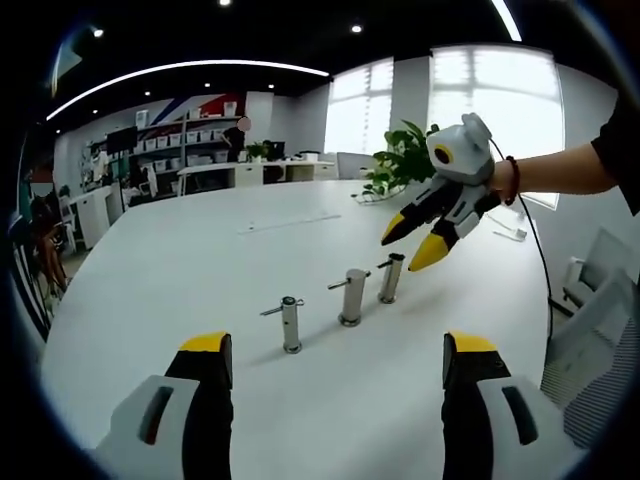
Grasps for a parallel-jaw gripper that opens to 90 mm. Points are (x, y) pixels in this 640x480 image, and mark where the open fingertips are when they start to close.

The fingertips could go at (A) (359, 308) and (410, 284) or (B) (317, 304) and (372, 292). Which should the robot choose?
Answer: B

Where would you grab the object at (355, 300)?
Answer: [[326, 288], [379, 309]]

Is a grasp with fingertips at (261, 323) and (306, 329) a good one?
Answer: Yes

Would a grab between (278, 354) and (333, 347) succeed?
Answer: No

